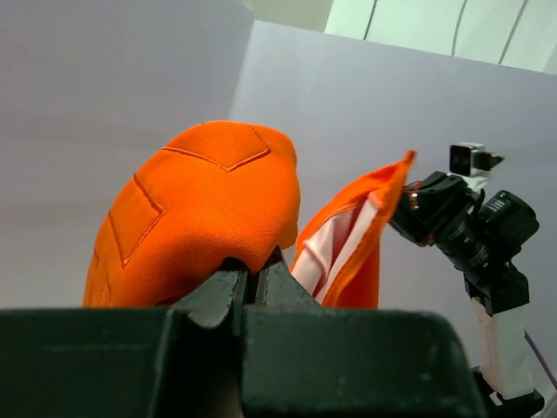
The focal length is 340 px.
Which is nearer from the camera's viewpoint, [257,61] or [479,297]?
[479,297]

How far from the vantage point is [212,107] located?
3.338 feet

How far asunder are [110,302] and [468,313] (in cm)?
102.5

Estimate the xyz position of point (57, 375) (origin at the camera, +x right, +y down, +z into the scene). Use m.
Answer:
(-0.019, 0.015, 0.031)

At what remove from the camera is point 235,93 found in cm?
107.9

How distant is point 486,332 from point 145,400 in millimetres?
637

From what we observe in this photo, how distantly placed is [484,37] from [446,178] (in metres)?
1.570

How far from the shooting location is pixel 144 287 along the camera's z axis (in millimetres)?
122

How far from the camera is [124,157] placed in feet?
2.781

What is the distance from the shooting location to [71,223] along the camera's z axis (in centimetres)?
81.7

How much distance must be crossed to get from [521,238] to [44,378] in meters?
0.561

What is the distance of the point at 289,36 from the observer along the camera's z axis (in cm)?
100.8

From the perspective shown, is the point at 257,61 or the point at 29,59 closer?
the point at 29,59

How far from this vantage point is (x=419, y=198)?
43.4 cm

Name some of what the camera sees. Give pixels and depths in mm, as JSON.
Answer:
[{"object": "orange cloth", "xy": [200, 218], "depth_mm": 123}]

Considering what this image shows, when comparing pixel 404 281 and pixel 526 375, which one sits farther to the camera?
pixel 404 281

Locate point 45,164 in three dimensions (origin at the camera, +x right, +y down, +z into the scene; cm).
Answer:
(-47.2, -10.0, 70.5)

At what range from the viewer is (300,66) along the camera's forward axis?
3.311 ft
